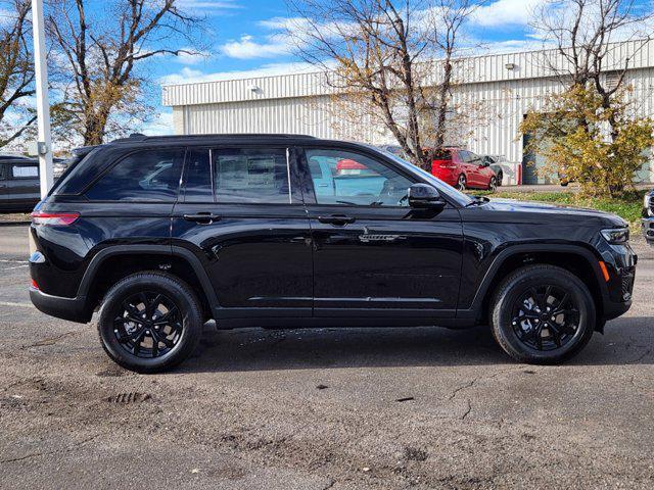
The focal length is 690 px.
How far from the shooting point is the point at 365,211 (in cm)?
523

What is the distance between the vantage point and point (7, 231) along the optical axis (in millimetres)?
17984

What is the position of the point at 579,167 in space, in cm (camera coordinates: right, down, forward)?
(631, -192, 1723)

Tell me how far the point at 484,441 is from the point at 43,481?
234 cm

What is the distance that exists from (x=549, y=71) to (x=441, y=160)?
1154 cm

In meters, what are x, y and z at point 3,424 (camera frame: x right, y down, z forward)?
(-2.00, 1.11, 4.27)

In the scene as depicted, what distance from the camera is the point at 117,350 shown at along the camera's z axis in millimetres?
5273

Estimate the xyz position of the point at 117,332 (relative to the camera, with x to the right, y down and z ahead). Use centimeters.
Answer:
(-161, 67, 530)

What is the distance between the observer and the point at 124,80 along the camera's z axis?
26.5 m

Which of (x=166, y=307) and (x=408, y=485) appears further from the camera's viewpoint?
(x=166, y=307)

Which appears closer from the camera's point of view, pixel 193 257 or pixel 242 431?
pixel 242 431

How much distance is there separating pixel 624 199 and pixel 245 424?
1584 cm

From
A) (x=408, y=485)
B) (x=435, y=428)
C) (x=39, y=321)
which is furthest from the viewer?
(x=39, y=321)

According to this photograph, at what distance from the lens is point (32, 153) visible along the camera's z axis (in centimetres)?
1459

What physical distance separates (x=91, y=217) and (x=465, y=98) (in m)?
18.6

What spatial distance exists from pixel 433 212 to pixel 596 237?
4.12 feet

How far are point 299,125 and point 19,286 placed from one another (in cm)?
3125

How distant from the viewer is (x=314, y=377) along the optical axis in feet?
17.0

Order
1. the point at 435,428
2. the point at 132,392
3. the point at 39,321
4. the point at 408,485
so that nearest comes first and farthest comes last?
the point at 408,485 → the point at 435,428 → the point at 132,392 → the point at 39,321

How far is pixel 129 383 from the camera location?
5105 millimetres

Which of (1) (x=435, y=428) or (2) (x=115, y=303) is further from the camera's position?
(2) (x=115, y=303)

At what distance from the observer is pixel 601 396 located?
4598mm

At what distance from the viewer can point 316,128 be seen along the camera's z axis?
1539 inches
